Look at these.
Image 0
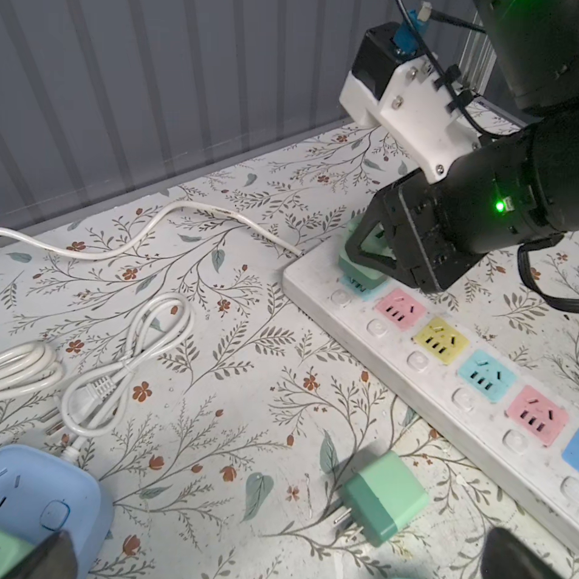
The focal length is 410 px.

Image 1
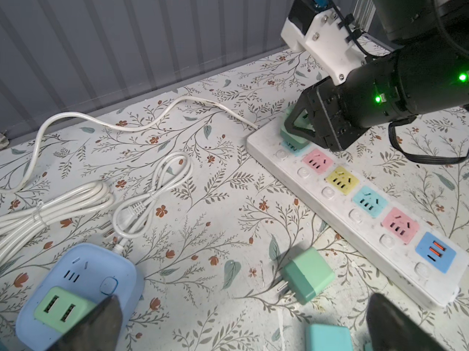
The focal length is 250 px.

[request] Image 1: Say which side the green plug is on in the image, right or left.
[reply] right
